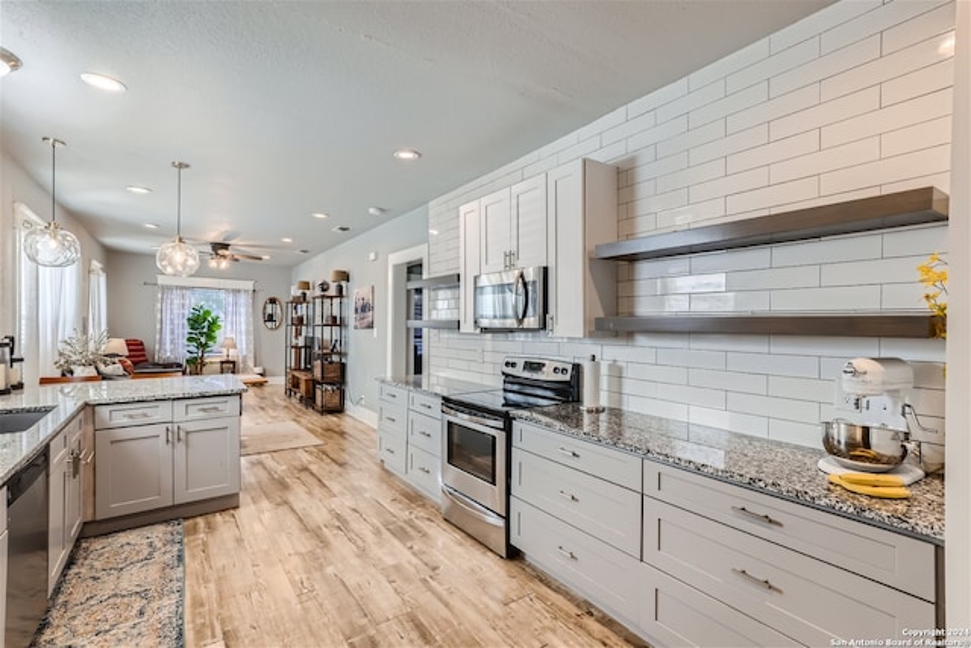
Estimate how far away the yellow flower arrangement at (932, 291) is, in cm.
147.6
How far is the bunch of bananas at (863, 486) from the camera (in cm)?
139.6
